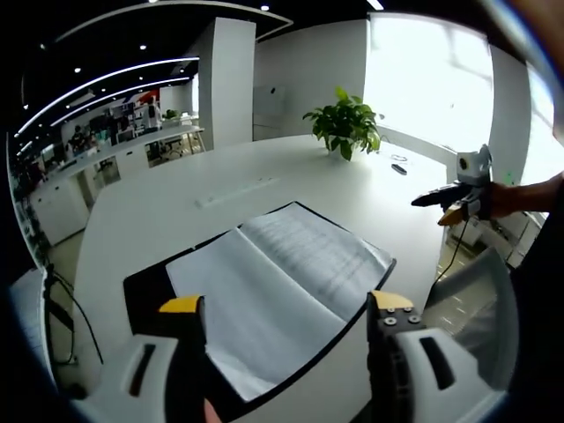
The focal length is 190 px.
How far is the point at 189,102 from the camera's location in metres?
5.279

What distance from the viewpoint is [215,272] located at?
0.308m

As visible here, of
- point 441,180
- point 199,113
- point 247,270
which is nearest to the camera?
point 247,270

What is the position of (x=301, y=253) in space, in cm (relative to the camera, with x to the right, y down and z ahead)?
(3.3, 8.0, 35.0)

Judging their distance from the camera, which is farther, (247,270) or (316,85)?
(316,85)

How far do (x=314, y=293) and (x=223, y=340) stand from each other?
160 mm

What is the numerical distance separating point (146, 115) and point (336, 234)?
4.734 m

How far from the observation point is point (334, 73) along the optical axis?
6.920 feet

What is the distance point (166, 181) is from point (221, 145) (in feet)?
7.610

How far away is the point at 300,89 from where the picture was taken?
8.421ft

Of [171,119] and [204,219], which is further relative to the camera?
[171,119]

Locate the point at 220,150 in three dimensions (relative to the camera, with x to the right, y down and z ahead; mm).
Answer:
(-380, -364, 1017)

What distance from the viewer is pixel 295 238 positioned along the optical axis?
15.19 inches

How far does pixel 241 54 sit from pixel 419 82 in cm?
256.5

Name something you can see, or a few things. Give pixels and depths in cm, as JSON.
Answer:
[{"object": "folder", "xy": [264, 282], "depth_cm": 29.4}]

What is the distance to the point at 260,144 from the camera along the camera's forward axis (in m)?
1.128

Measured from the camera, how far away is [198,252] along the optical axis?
34.7 cm

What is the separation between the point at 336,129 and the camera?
793 millimetres
